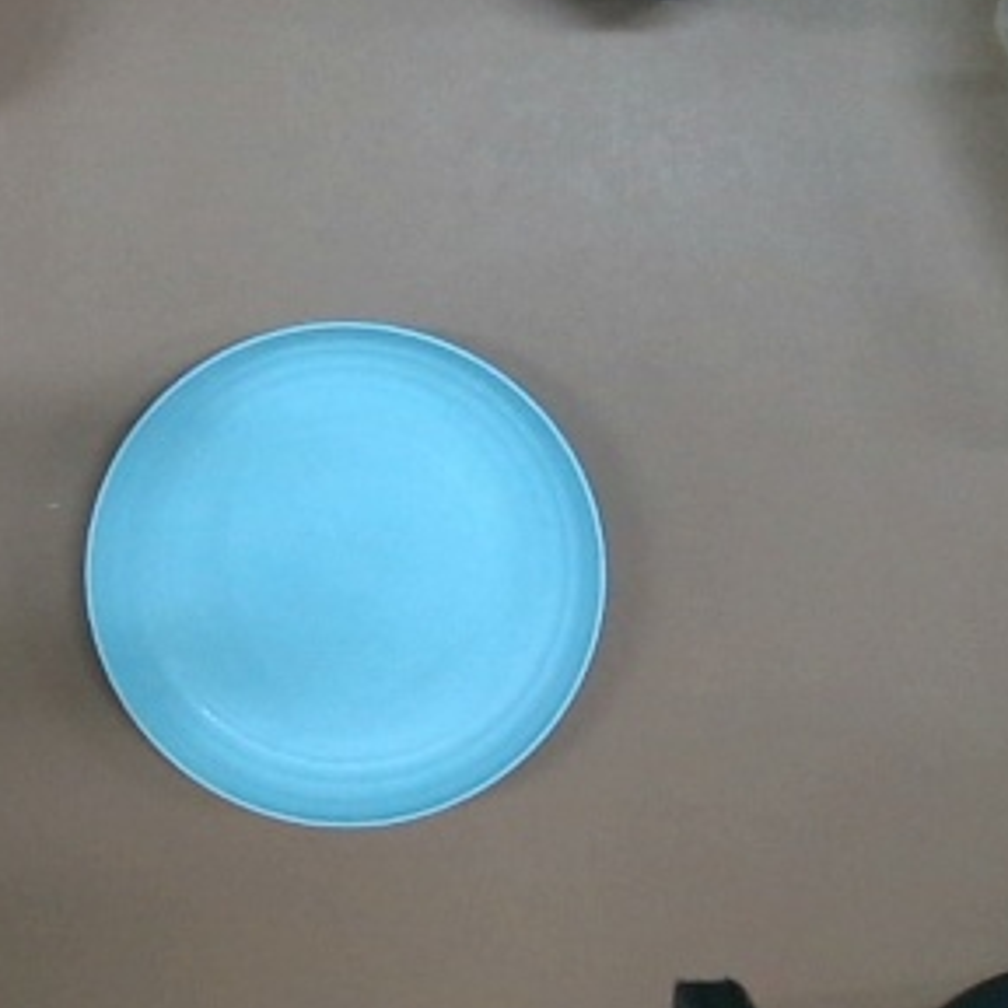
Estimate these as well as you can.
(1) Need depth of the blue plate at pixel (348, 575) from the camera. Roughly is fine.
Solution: approximately 54 cm
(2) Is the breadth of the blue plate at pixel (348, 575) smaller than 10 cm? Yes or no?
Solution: no
